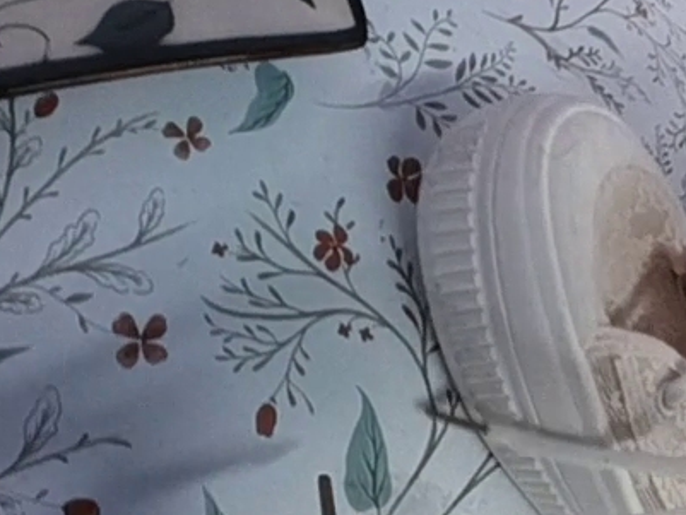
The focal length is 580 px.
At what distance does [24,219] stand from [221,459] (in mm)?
73

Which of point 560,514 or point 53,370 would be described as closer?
point 53,370

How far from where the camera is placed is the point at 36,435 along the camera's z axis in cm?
11.2

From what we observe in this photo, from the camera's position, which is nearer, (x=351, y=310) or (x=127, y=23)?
(x=127, y=23)

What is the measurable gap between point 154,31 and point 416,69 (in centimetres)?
9.5

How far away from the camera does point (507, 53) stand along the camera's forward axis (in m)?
0.221

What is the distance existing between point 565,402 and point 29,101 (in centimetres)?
15.3

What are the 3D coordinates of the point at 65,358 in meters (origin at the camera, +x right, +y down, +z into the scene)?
(-0.062, 0.023, 0.120)

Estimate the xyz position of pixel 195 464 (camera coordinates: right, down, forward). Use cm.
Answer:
(-3.4, 4.8, 12.7)

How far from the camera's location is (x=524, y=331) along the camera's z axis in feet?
0.442

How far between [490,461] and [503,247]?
0.070 meters

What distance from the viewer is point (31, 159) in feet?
0.418

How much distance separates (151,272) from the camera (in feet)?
0.442

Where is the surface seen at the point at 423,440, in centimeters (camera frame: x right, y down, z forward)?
(2.3, 5.1, 15.6)

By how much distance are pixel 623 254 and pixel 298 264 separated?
88mm

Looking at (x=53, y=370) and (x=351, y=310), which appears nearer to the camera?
(x=53, y=370)

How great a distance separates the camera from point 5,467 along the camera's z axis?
4.21 inches

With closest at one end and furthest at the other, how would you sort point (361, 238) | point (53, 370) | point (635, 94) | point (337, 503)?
point (53, 370) → point (337, 503) → point (361, 238) → point (635, 94)

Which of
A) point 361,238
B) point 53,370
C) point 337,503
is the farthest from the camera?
point 361,238

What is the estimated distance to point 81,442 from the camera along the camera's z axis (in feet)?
0.382

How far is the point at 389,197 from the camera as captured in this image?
0.173 meters

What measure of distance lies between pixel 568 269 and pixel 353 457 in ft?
0.236

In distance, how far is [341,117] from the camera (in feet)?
0.568
